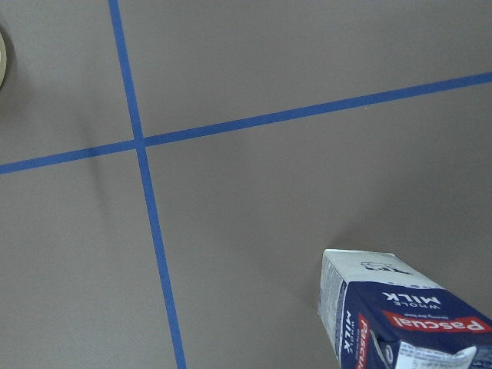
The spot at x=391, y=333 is 0.185 metres above the table.
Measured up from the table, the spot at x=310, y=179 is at 0.000 metres.
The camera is 0.379 metres above the table.
